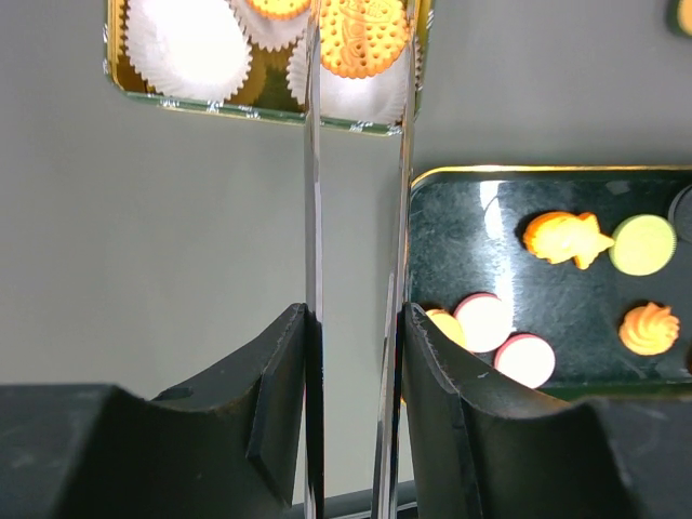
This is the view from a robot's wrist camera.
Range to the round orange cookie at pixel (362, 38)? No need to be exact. 20 centimeters
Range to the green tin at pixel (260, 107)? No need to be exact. 25 centimeters
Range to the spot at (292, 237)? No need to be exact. 30 centimeters
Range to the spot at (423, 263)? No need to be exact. 30 centimeters
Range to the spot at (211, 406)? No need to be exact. 6 centimeters
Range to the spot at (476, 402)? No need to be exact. 7 centimeters
